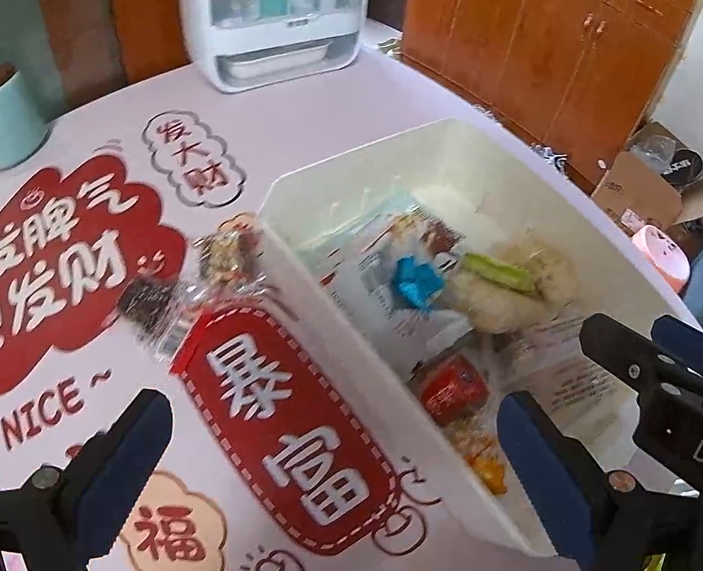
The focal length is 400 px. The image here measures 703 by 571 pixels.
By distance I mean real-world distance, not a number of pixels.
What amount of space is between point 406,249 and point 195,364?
0.176 m

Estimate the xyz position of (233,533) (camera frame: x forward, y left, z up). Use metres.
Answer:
(0.219, 0.075, -0.164)

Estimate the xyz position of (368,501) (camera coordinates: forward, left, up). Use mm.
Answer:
(243, -13, -146)

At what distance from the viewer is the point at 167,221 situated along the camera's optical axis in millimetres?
357

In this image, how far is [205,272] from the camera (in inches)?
11.90

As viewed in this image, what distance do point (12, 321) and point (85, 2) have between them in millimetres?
474

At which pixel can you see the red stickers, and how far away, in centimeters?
(27, 264), 30.9 centimeters

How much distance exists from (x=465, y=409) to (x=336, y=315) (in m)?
0.105

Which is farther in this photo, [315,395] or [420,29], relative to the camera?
[420,29]

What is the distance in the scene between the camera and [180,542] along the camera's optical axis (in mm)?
209

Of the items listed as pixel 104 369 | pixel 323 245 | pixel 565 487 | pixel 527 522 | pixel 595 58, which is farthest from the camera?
pixel 595 58

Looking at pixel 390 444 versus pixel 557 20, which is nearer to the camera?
pixel 390 444

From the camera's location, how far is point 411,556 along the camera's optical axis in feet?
0.733

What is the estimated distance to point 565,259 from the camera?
30.6 cm

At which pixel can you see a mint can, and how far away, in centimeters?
(4,121), 33.5 centimeters

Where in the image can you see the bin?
(352, 361)

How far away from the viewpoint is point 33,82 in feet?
1.383

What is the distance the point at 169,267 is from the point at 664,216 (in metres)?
1.535

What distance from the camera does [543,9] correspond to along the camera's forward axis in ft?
4.080

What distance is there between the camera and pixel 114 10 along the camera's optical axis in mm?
416

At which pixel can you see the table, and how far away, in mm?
[397,101], 520 mm
